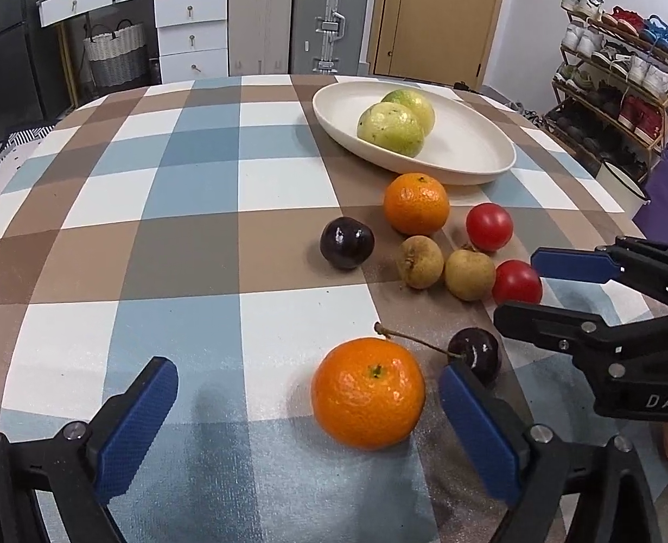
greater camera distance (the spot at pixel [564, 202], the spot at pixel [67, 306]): The spot at pixel [564, 202]
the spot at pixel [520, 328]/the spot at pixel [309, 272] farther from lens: The spot at pixel [309, 272]
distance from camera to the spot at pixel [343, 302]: 16.5 centimetres
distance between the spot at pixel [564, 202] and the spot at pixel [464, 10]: 228.3 centimetres
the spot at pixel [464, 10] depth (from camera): 163.0 centimetres
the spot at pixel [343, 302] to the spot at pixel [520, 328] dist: 8.8 centimetres
